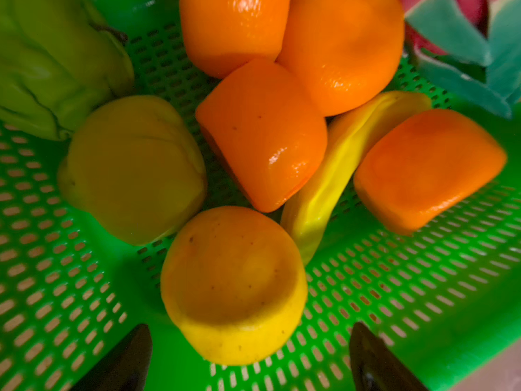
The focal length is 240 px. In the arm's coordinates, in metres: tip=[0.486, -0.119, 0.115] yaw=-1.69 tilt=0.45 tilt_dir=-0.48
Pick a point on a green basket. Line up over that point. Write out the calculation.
Green basket: pixel (29, 291)
Where the gripper would land: (244, 330)
Offset right in the image ≈ -0.097 m
Offset up in the image ≈ 0.012 m
Image right, in the arm's axes = (cos(yaw), sin(yaw)) = (cos(-1.69), sin(-1.69)) = (-0.119, -0.993)
Image up, in the arm's axes = (-sin(yaw), cos(yaw)) = (0.993, -0.119)
Move = offset right × image right + offset up × image up = -0.097 × (-0.119, -0.993) + 0.012 × (0.993, -0.119) = (0.023, 0.095) m
New position = tip + move = (0.486, -0.119) + (0.023, 0.095) = (0.509, -0.024) m
Length of the move = √(0.023² + 0.095²) = 0.098 m
Lined up already (within 0.02 m)? 0.098 ≥ 0.02, so no
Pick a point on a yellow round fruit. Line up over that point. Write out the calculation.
Yellow round fruit: pixel (234, 289)
Where the gripper would land: (244, 330)
Offset right in the image ≈ -0.004 m
Offset up in the image ≈ 0.015 m
Image right, in the arm's axes = (cos(yaw), sin(yaw)) = (cos(-1.69), sin(-1.69)) = (-0.119, -0.993)
Image up, in the arm's axes = (-sin(yaw), cos(yaw)) = (0.993, -0.119)
Move = offset right × image right + offset up × image up = -0.004 × (-0.119, -0.993) + 0.015 × (0.993, -0.119) = (0.015, 0.002) m
New position = tip + move = (0.486, -0.119) + (0.015, 0.002) = (0.501, -0.117) m
Length of the move = √(0.015² + 0.002²) = 0.015 m
Lined up already (within 0.02 m)? 0.015 < 0.02, so yes
